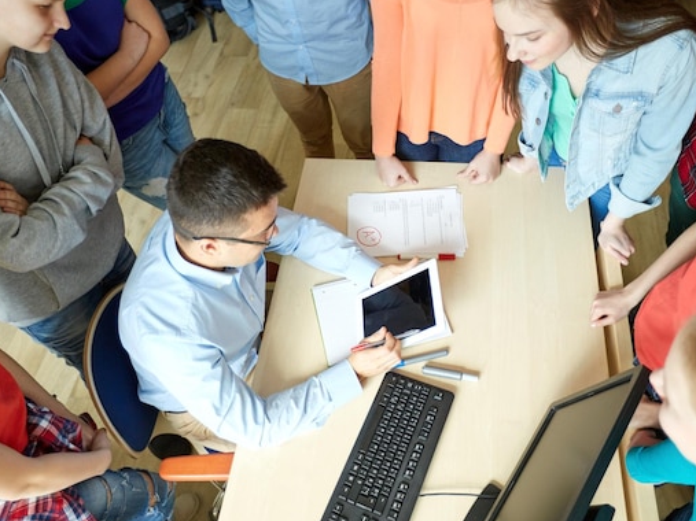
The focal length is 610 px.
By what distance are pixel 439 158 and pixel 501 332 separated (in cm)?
67

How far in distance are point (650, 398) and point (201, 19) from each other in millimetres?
3355

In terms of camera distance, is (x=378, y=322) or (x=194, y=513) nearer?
(x=378, y=322)

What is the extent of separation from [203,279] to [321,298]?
0.30 m

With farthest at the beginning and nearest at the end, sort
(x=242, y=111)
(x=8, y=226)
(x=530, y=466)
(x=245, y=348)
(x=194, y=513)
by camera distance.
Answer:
1. (x=242, y=111)
2. (x=194, y=513)
3. (x=245, y=348)
4. (x=8, y=226)
5. (x=530, y=466)

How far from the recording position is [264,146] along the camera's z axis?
303 centimetres

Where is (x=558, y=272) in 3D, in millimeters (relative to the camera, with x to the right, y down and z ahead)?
(514, 28, 1470)

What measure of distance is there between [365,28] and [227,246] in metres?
1.07

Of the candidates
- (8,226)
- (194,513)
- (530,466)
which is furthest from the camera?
(194,513)

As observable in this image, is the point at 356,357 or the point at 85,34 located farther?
the point at 85,34

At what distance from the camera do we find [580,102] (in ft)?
4.45

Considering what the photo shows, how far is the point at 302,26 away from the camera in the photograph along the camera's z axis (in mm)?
1889

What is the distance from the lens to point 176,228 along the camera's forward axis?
1276mm

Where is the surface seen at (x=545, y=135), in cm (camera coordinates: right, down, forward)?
(52, -33, 157)

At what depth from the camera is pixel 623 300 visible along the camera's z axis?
4.46ft

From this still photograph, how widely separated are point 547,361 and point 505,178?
56 centimetres

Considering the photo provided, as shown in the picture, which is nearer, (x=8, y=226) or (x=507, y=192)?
(x=8, y=226)

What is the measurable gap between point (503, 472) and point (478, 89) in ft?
3.09

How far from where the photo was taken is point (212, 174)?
4.03ft

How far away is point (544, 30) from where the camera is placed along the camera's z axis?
1191mm

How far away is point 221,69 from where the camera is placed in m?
3.44

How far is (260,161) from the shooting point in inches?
50.5

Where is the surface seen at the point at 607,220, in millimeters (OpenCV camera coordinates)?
(655, -102, 1511)
